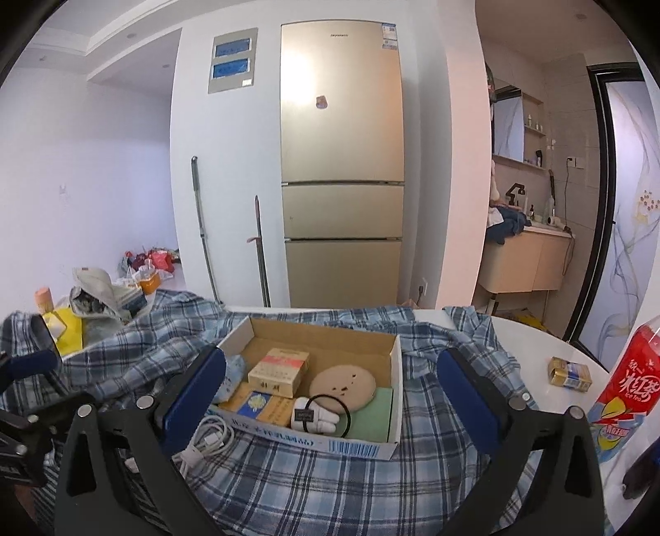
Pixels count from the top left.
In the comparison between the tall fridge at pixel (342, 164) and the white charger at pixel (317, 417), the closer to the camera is the white charger.
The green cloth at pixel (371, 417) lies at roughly 10.0 inches from the camera.
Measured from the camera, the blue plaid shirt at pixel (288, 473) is 7.6 inches away.
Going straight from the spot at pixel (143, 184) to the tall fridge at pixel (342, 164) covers 112.8 inches.
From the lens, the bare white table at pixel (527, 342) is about 14.3 inches away.
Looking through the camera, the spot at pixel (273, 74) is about 47.7 inches away.
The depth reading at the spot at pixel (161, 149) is 100.1 inches.
